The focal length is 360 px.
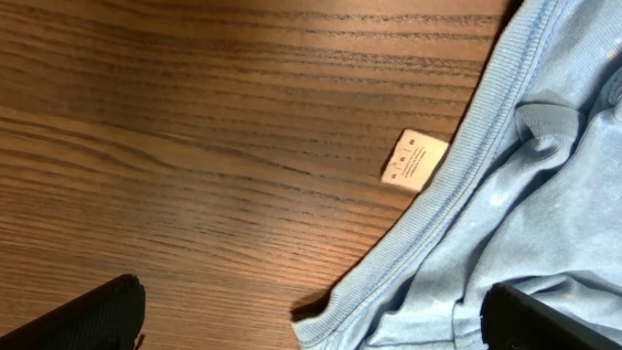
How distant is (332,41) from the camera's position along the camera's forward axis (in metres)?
0.14

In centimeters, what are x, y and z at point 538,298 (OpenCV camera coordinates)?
(11.9, 6.4, 18.5)

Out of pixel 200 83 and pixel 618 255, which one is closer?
pixel 200 83

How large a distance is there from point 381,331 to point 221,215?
0.11m

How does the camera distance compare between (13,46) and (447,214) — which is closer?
(13,46)

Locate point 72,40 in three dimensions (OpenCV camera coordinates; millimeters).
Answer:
(-89, -50, 132)

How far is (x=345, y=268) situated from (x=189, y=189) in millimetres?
89

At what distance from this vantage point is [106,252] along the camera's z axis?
0.583 ft

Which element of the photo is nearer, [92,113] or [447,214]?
[92,113]

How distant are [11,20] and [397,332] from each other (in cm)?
22.7

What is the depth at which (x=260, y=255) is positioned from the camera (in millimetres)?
183

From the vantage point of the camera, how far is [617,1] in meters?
0.13

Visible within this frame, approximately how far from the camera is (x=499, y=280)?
7.19 inches

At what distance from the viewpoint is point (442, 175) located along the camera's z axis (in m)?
0.17

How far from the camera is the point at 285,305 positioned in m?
0.20

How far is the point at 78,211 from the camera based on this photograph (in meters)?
0.17

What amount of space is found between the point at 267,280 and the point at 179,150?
3.26 inches

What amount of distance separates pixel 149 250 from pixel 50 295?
0.06 metres

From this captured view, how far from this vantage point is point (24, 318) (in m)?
0.19

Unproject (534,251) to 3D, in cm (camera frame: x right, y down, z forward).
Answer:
(10.8, 3.7, 17.1)

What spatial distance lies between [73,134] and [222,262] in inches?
3.49
